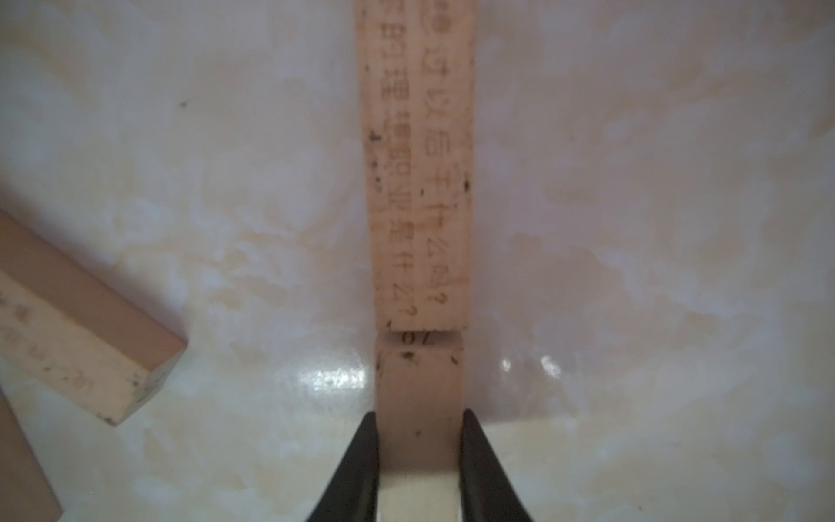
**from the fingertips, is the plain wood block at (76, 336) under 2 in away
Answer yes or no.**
no

